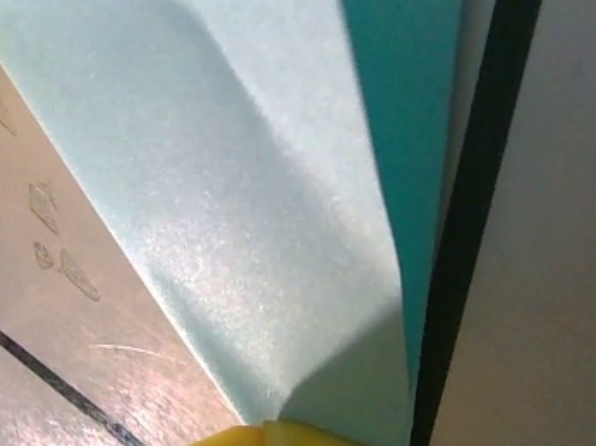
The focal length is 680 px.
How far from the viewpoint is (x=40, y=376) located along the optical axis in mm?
133

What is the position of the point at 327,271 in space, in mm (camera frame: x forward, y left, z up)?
(78, -3, -6)

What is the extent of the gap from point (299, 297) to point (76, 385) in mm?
63

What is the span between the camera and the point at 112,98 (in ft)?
0.30

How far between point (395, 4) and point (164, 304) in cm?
5.6

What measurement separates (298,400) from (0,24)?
0.237ft

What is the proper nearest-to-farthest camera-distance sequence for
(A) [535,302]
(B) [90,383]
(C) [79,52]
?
(A) [535,302] < (C) [79,52] < (B) [90,383]

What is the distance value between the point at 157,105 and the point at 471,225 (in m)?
0.04

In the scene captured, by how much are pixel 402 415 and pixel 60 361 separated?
73mm

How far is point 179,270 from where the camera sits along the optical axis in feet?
0.31

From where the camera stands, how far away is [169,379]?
0.11 metres

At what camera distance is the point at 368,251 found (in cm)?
7.4

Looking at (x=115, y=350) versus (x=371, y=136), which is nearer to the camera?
(x=371, y=136)

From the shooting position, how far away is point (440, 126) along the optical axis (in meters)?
0.07

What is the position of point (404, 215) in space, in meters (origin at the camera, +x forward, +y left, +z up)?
(0.071, -0.011, 0.001)

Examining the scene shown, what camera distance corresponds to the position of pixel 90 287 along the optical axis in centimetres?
11.3

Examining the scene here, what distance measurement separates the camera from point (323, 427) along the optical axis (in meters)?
0.09

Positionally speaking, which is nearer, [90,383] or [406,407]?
[406,407]

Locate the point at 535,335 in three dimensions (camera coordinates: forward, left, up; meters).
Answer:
(0.067, -0.023, -0.011)

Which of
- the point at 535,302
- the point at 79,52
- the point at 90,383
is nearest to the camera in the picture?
the point at 535,302

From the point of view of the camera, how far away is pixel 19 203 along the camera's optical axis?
0.12m
